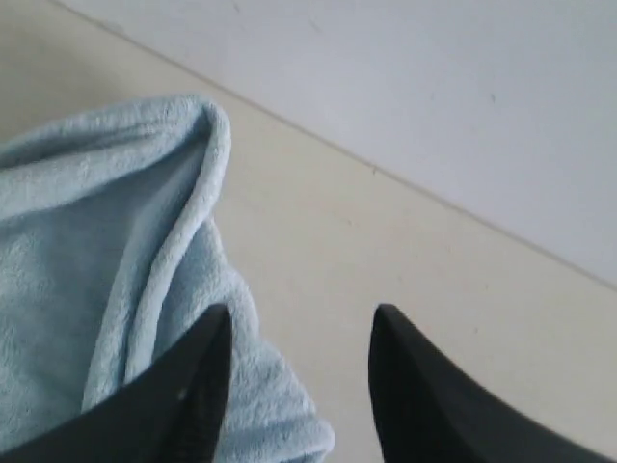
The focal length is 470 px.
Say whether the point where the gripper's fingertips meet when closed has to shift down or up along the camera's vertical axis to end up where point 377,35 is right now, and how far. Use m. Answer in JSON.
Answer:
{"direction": "up", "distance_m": 0.119}

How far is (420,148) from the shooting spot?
1.005ft

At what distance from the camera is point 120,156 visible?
306 mm

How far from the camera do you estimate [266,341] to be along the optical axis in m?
0.296

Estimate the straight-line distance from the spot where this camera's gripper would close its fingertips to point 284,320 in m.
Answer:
0.188

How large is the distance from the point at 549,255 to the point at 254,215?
23.0 centimetres

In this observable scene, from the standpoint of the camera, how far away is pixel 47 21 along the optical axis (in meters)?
0.321

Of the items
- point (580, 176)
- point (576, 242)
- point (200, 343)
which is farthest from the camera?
point (576, 242)

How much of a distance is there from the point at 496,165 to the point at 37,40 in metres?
0.307

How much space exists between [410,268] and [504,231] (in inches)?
3.39

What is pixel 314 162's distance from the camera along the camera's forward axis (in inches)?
13.45

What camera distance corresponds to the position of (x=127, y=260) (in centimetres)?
28.9

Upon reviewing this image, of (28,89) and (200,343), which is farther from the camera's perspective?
(28,89)

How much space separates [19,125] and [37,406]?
16.6cm

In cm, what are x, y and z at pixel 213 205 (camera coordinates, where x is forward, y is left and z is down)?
(31.4, 6.1, -0.3)

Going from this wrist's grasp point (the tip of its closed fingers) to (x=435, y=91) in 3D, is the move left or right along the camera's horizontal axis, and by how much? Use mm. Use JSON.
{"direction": "right", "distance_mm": 70}

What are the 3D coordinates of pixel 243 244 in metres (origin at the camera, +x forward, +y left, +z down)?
(0.311, 0.041, 0.022)

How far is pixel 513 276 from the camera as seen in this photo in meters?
0.356

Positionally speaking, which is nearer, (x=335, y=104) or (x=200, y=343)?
(x=200, y=343)

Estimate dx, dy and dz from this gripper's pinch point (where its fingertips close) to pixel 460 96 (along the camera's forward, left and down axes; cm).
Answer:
(13.2, -8.2, -9.2)

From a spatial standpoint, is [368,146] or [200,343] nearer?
[200,343]

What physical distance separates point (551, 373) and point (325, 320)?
0.558 feet

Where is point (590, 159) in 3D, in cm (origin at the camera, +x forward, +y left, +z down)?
(25.8, -15.3, -2.7)

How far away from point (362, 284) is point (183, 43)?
0.196 metres

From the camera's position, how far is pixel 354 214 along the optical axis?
1.109 feet

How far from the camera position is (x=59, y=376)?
26.2cm

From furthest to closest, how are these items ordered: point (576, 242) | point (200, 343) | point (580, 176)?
point (576, 242) → point (580, 176) → point (200, 343)
